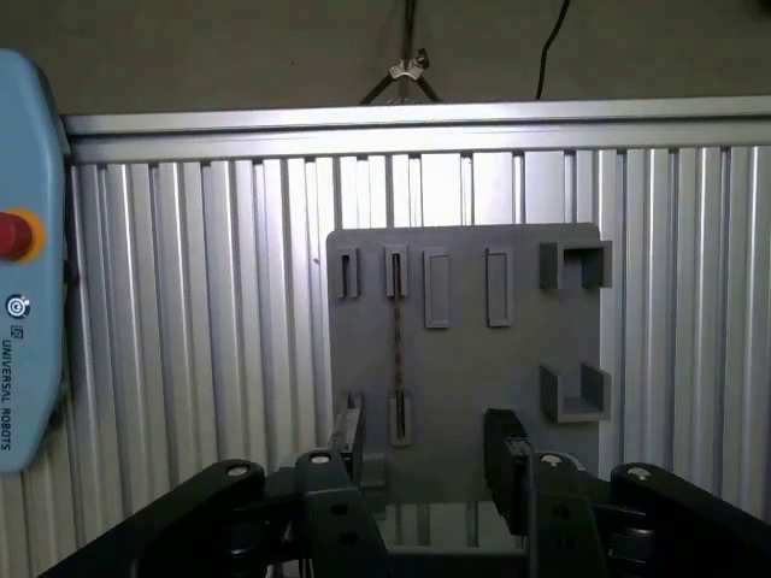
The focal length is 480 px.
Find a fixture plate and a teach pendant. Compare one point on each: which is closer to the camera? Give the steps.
Fixture plate: pixel (470, 363), depth ≈ 36.5 cm
Teach pendant: pixel (24, 277), depth ≈ 32.5 cm
Comparison: 32.5 < 36.5
Closer to the camera: teach pendant
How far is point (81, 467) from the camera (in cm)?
37.9
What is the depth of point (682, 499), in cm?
9.5
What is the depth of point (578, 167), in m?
0.361
